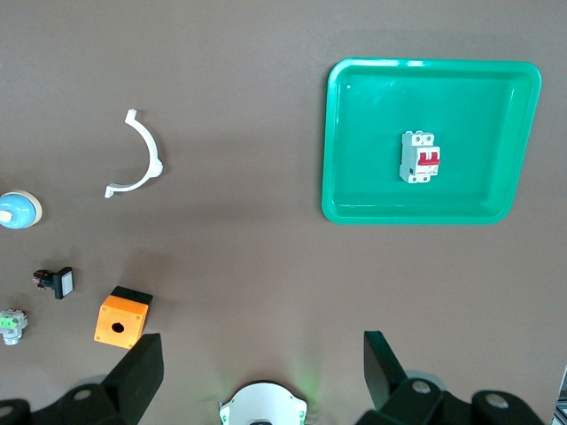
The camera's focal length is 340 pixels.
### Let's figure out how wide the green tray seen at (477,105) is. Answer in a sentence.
The green tray seen at (477,105) has a width of 33.0 cm.

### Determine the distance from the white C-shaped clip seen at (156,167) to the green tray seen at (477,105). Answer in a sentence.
Measured in 3D, the distance from the white C-shaped clip seen at (156,167) to the green tray seen at (477,105) is 53.1 cm.

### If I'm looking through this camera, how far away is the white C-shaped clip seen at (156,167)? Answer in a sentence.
From where the picture was taken, the white C-shaped clip seen at (156,167) is about 55.3 cm away.

